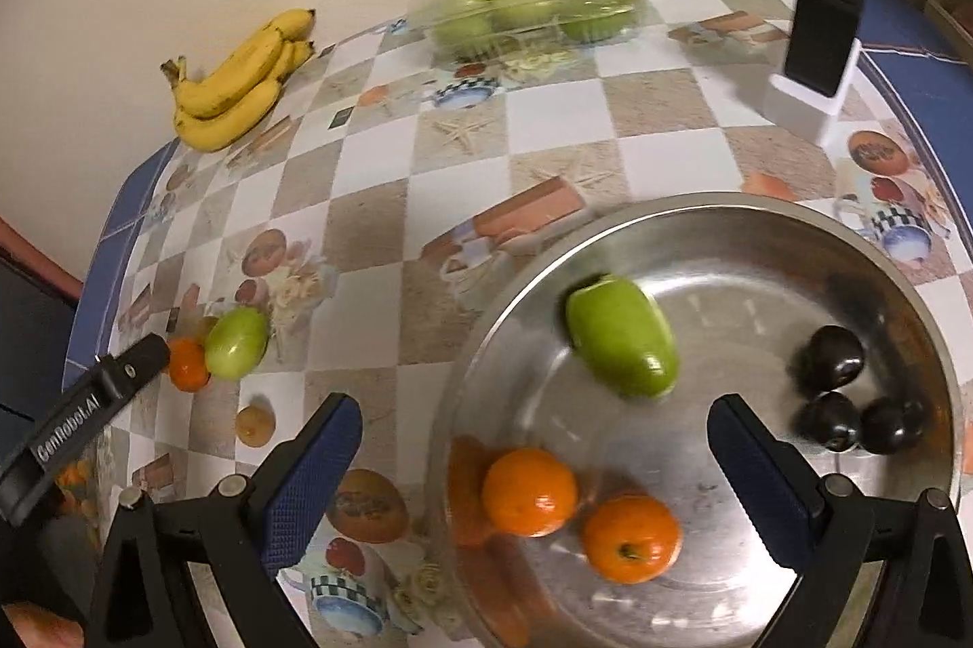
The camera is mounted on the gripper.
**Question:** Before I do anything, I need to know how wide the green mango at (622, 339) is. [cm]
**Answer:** roughly 3.8 cm

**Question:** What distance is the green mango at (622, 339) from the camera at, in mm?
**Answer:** Close to 157 mm.

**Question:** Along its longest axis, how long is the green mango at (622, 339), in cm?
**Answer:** 5.4 cm or so.

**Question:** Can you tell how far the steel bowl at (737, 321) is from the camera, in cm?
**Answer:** 17.7 cm, roughly.

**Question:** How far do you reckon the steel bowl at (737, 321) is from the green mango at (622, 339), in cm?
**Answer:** About 6.4 cm, straight-line.

